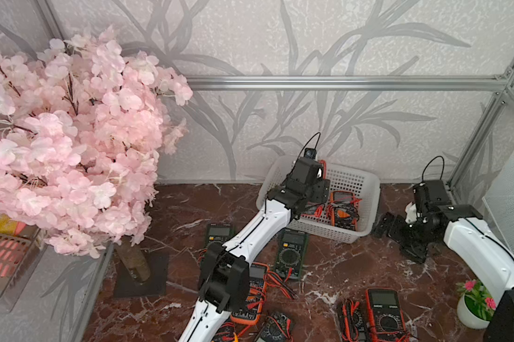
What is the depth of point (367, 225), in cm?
98.9
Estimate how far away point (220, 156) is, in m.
1.191
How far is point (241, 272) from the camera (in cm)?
65.4
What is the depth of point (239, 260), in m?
0.668
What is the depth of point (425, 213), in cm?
74.6
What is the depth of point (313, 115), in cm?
107.3
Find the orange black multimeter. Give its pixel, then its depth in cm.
(343, 211), 107.8 cm
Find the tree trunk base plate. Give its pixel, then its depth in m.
(155, 285), 0.965 m
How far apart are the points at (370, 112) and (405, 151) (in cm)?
21.7
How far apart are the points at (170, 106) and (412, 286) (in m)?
0.886
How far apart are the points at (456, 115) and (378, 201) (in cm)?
37.2
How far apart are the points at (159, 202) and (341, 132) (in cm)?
66.1
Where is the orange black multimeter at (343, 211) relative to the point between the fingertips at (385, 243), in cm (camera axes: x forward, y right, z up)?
17.2, -7.9, 8.6
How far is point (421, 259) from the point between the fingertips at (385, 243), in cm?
10.2
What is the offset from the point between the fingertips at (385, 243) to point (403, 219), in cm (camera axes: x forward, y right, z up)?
-8.5, 1.4, 6.5
